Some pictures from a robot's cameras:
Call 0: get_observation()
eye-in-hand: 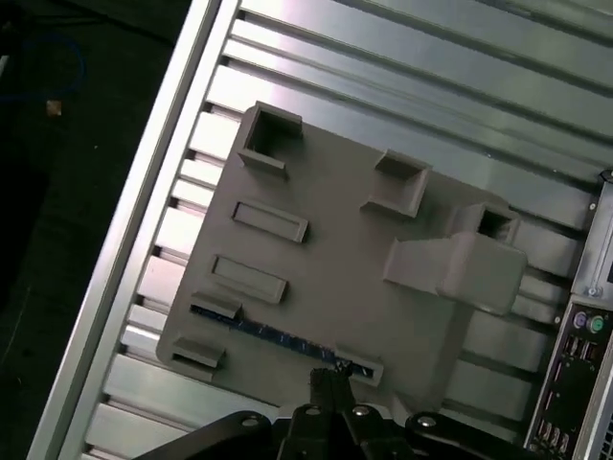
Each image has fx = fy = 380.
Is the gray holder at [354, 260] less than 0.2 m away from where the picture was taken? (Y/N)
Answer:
N.
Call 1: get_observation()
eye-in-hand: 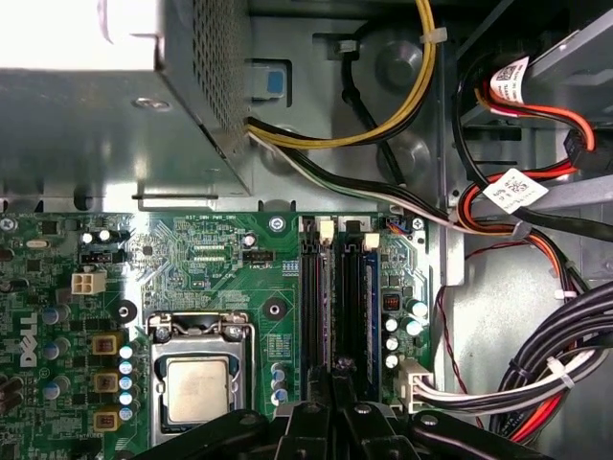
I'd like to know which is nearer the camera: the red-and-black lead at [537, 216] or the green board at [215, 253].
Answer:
The red-and-black lead.
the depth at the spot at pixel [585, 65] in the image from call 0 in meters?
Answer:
About 0.302 m.
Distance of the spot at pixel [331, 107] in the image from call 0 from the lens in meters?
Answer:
About 0.295 m.
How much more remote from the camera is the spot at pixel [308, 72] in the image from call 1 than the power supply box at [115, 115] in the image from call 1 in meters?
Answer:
About 0.136 m.
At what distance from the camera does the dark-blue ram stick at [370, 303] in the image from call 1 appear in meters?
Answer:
About 0.170 m.
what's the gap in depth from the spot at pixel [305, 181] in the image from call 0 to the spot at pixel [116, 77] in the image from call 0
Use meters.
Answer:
About 0.802 m.
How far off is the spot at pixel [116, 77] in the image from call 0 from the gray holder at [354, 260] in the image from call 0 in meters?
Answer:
About 1.102 m.
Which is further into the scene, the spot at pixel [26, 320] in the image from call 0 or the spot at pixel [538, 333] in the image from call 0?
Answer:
The spot at pixel [26, 320] in the image from call 0.
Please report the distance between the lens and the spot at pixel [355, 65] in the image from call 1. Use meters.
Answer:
About 0.209 m.
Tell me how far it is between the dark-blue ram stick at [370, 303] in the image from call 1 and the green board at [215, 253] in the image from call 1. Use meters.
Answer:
About 0.080 m.
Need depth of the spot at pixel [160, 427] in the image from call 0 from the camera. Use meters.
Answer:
About 0.285 m.
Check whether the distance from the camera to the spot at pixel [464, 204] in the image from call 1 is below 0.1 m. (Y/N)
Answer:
N.
